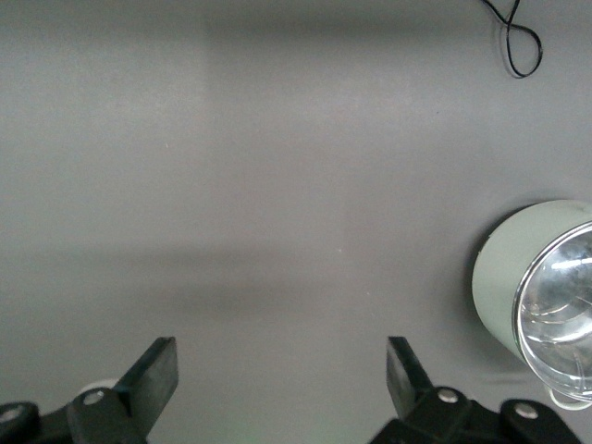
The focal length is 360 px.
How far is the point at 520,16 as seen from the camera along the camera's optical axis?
49.2cm

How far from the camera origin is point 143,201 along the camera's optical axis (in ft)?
1.781

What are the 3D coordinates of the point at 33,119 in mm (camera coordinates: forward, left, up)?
(519, 387, 152)

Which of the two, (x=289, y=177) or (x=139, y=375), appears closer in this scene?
(x=139, y=375)

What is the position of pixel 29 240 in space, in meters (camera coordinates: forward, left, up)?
(0.554, 0.421, -0.026)

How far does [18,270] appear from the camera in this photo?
564mm

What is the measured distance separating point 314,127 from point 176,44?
0.226 metres

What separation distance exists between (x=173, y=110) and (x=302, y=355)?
433mm

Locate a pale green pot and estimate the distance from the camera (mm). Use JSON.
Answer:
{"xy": [517, 282], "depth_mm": 451}

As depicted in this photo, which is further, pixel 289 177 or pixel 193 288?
pixel 193 288

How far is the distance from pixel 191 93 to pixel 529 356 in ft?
1.895

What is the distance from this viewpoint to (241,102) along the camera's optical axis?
514 mm

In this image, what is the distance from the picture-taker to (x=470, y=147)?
0.526 m

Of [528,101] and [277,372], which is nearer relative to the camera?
[528,101]

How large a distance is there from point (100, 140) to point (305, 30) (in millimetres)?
337

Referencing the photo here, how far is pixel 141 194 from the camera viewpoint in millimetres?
541

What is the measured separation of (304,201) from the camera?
542 mm

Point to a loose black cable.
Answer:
(517, 42)

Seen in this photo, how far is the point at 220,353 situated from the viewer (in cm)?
59.2
